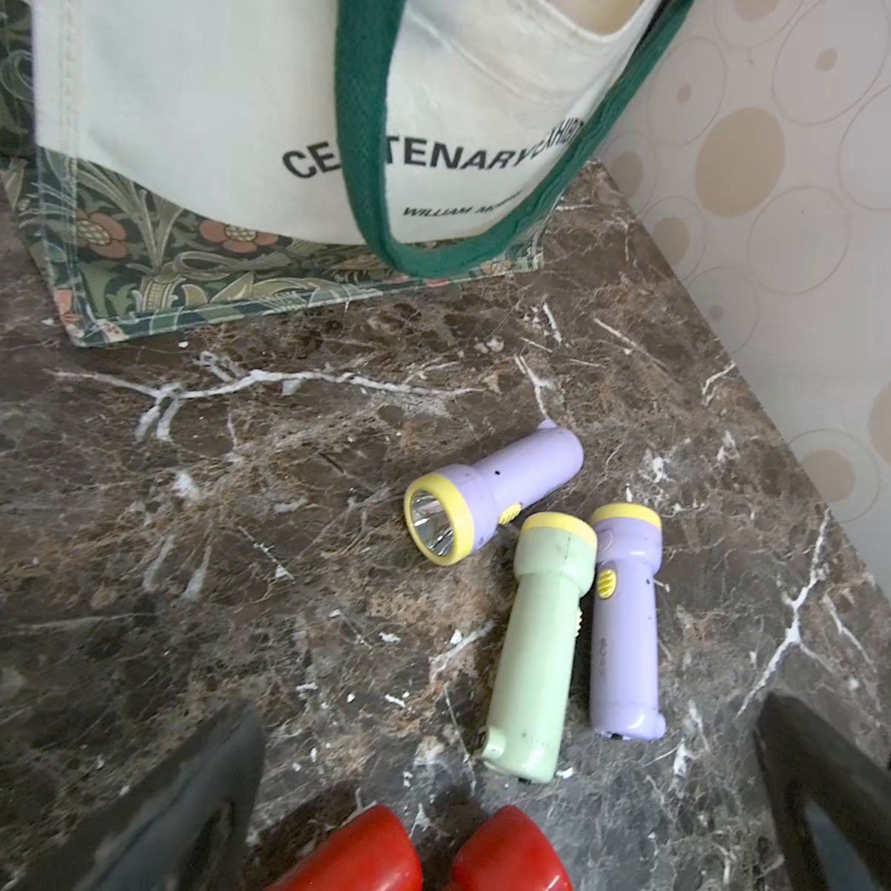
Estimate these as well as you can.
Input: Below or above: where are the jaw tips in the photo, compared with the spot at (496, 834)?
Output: Above
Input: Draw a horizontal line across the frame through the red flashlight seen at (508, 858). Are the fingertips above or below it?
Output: Above
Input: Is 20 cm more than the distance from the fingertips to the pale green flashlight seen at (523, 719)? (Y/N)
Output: Y
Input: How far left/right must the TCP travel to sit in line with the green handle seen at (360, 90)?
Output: Left: 4.6 cm
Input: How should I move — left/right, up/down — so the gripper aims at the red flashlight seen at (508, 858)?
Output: Left: 0.0 cm and down: 13.4 cm
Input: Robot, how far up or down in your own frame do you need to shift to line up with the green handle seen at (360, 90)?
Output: Up: 11.0 cm
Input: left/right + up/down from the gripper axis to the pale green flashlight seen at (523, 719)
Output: Right: 0.7 cm and down: 11.9 cm
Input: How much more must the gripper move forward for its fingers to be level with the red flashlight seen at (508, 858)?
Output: ~4.3 cm
